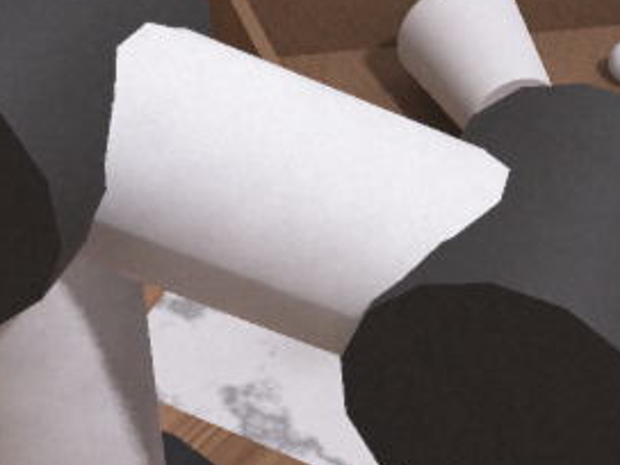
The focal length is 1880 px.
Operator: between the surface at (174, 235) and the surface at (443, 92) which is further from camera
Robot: Comparing the surface at (443, 92) and the surface at (174, 235), the more distant object is the surface at (443, 92).
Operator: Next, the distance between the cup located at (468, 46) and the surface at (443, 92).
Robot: From the cup located at (468, 46) to the surface at (443, 92) it is 0.031 m.
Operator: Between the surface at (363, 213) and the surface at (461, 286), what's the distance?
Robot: The actual distance between the surface at (363, 213) and the surface at (461, 286) is close to 0.039 m.
